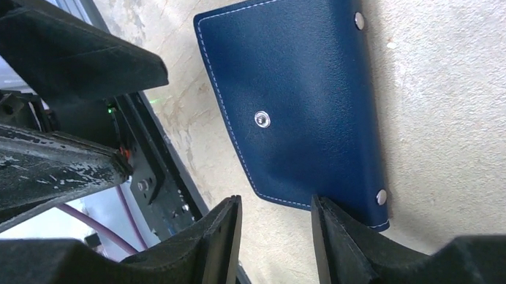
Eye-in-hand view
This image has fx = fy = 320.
Q1. How much left-right adjustment before the fingers are lined up with the small silver snap at (261, 117)? Answer in a sentence.
A1. Taken left-right from the claw, the small silver snap at (261, 117) is located 0.007 m to the left.

